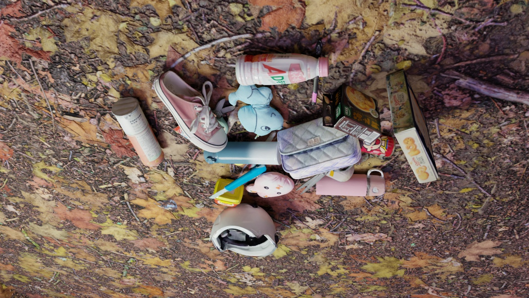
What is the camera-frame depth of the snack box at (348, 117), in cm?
87.1
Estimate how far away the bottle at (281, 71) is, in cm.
82.1
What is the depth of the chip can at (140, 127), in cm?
104.8
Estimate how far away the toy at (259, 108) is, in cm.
94.8
